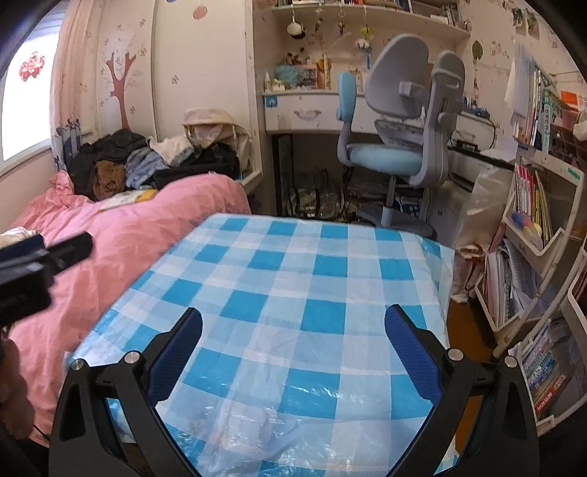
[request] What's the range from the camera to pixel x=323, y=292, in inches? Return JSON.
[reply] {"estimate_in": 13}
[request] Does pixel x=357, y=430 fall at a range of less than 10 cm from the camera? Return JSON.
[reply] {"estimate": false}
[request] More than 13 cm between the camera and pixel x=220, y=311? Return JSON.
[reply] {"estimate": true}
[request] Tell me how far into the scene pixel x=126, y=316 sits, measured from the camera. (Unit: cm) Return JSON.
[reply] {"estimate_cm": 27}
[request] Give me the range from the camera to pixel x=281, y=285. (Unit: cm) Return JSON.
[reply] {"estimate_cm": 34}
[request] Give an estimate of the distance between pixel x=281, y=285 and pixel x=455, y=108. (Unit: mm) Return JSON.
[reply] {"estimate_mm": 701}
